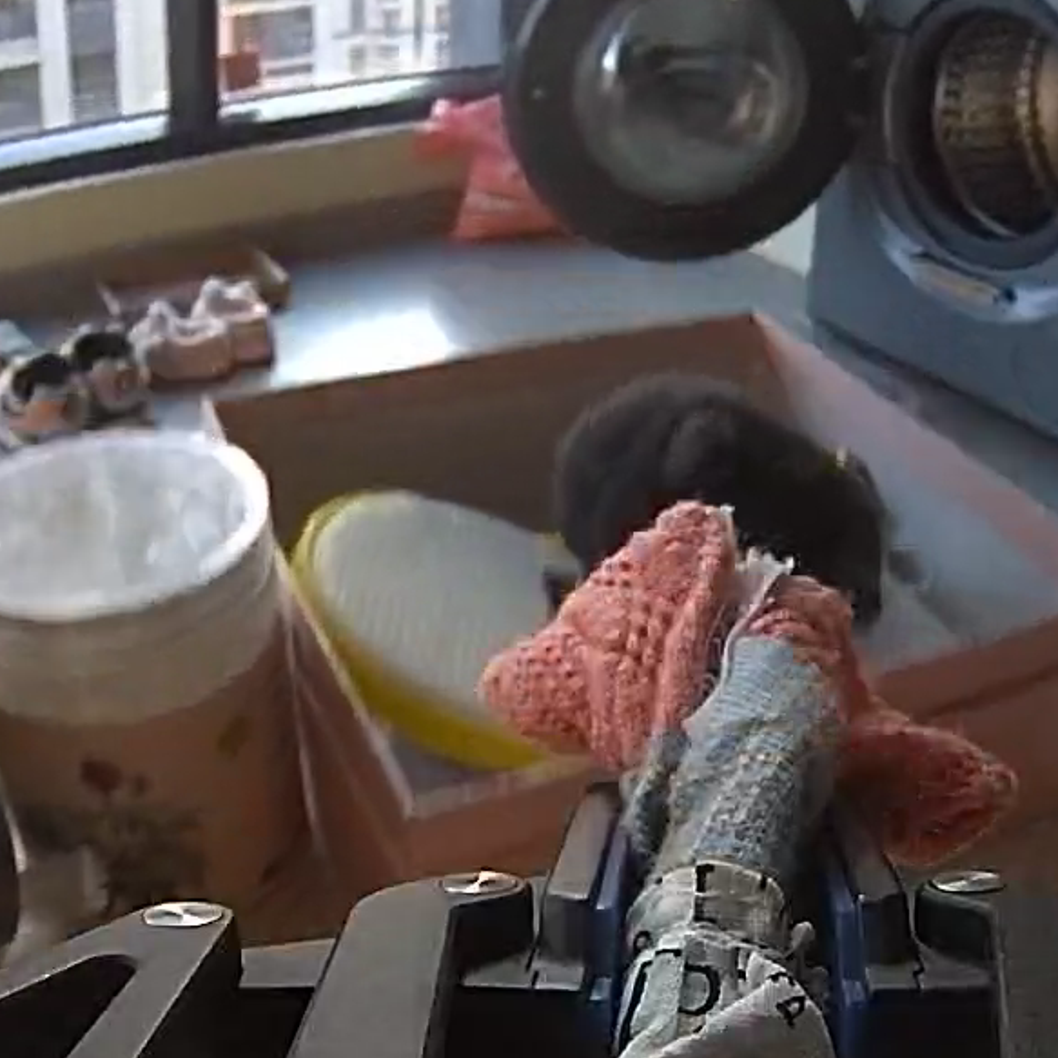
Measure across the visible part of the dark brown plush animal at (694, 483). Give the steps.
True size ≈ 8.7 cm
Opposite edges: (558, 457), (886, 520)
Size in pixels = √((886 − 558)² + (520 − 457)²) = 334 px
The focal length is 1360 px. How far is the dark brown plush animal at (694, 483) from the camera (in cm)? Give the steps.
Depth = focal length × true size / size in pixels = 1360 × 8.7 / 334 = 35.4 cm
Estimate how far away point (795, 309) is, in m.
2.112
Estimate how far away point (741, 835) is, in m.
0.115
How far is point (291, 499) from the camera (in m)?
0.404
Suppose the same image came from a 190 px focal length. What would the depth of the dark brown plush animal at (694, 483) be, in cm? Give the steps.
Depth = focal length × true size / size in pixels = 190 × 8.7 / 334 = 4.9 cm
